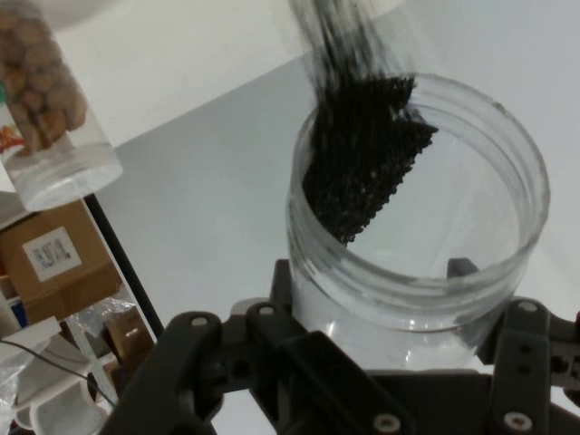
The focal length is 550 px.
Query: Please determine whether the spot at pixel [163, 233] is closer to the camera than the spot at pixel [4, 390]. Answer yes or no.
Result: yes
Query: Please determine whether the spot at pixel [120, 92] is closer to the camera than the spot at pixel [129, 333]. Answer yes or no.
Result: yes
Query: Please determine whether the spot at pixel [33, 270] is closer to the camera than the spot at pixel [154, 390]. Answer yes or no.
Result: no
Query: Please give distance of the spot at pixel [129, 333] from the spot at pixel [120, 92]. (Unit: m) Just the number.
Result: 1.292
